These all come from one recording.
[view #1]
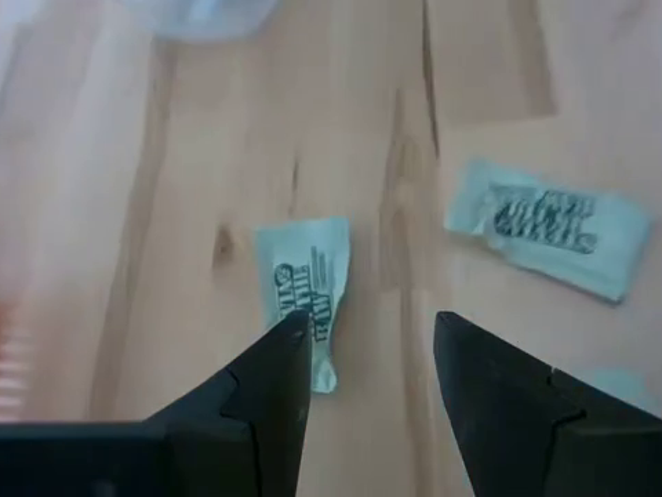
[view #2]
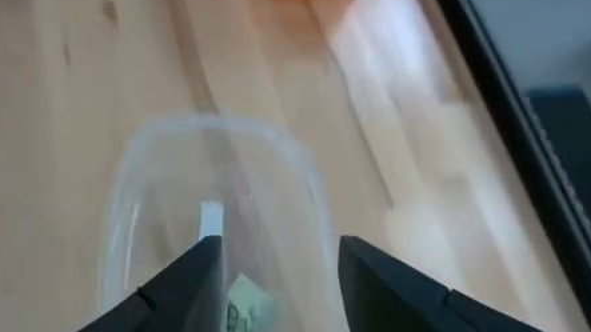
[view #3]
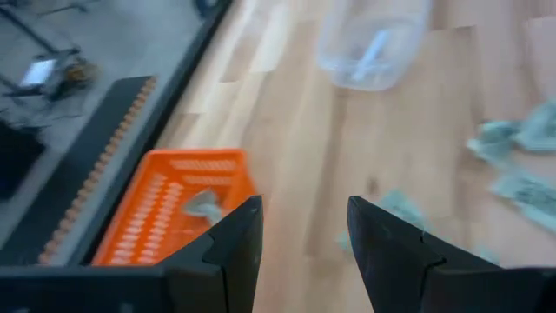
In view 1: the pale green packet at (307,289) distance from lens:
151 millimeters
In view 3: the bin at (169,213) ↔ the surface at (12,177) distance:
2361 millimeters
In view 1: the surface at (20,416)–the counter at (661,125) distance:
253 millimeters
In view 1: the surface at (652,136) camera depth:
150 millimeters
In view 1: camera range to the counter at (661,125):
151 millimeters
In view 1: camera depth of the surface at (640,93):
157 millimeters
